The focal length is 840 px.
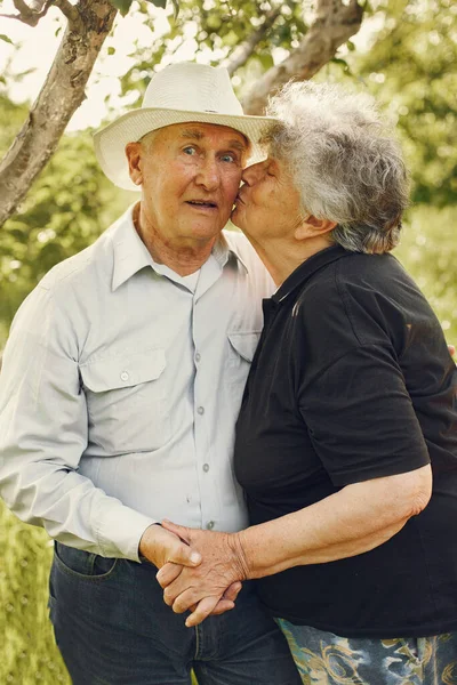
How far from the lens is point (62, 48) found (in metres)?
2.79

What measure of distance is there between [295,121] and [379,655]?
151cm

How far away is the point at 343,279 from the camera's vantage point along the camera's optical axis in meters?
2.18

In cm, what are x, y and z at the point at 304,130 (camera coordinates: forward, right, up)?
(239, 22, 60)

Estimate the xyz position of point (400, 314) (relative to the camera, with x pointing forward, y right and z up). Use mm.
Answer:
(2137, 438, 71)

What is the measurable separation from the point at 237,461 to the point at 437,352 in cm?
63

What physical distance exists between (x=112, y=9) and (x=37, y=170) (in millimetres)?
658

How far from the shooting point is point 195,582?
226 centimetres

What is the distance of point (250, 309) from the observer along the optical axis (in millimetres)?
2713

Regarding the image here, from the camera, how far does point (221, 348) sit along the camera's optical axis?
101 inches

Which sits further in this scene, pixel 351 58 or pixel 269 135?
pixel 351 58

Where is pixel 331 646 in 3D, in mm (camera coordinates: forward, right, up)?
(2293, 283, -833)

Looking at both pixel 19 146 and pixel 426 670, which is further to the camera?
pixel 19 146

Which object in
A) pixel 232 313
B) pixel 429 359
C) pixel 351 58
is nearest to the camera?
pixel 429 359

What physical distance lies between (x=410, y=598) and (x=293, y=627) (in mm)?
389

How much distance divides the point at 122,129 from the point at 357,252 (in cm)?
88

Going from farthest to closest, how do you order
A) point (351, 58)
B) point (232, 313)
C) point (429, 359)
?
1. point (351, 58)
2. point (232, 313)
3. point (429, 359)

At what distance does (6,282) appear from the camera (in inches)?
233

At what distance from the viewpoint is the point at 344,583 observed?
2246 mm

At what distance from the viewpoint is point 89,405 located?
2.46m

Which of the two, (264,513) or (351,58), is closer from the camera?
(264,513)

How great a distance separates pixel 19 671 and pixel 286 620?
1721 mm

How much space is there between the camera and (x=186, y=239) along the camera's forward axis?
2.58 metres
